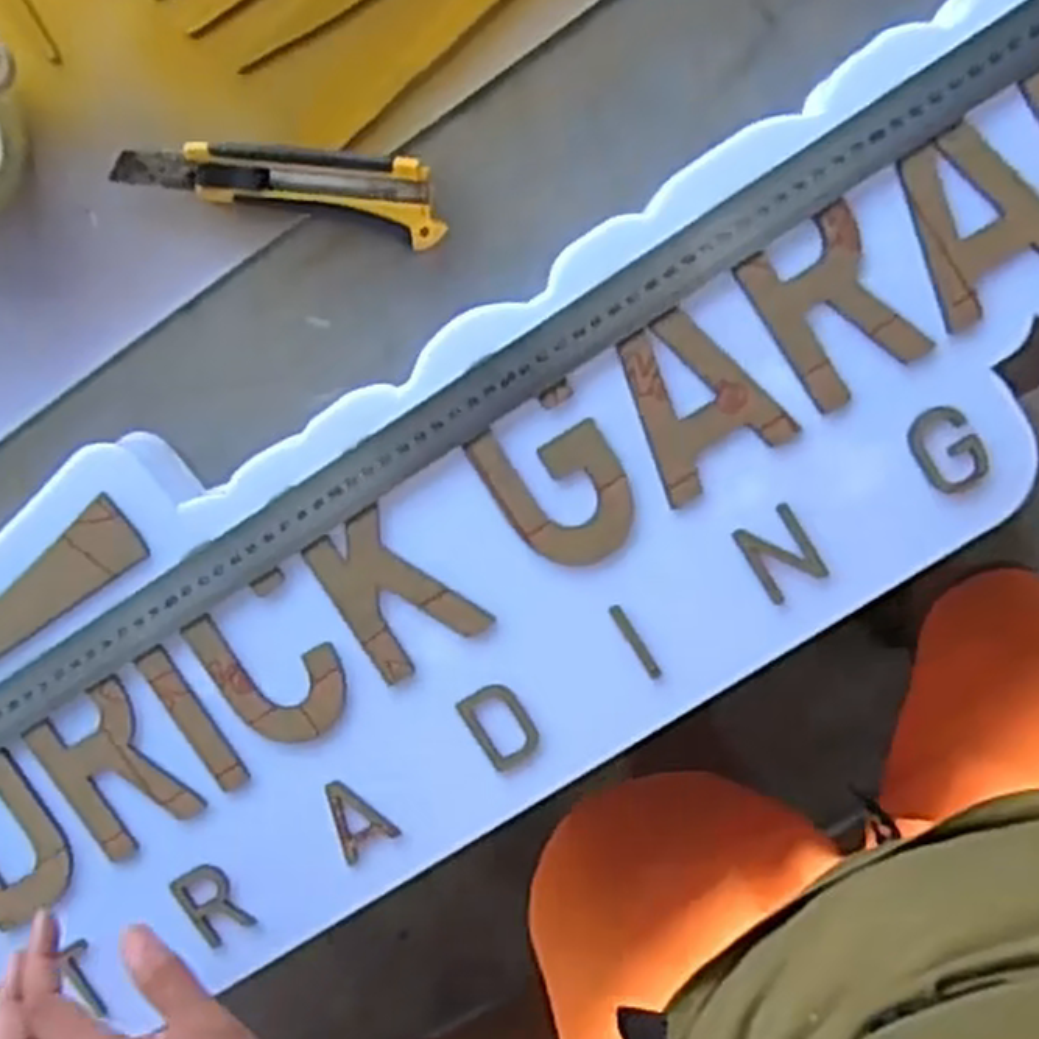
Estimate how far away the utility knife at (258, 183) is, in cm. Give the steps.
Edge pixels: (120, 153), (447, 225)
Physical size across the line of sight ≈ 17.3 cm
Size in pixels = √((447 - 120)² + (225 - 153)²) = 335 px
Focal length ≈ 1150 px
Distance = focal length · physical size / size in pixels = 1150 · 17.3 / 335 = 59.4 cm
